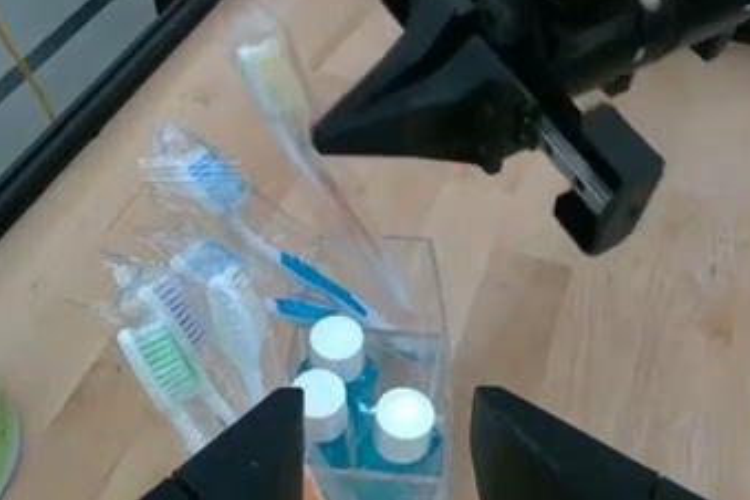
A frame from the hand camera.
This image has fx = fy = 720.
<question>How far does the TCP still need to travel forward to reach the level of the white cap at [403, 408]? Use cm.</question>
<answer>Approximately 14.4 cm.</answer>
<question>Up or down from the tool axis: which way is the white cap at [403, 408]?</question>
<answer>Down.</answer>
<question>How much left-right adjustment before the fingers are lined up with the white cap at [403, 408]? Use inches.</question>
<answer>Right 0.9 in.</answer>
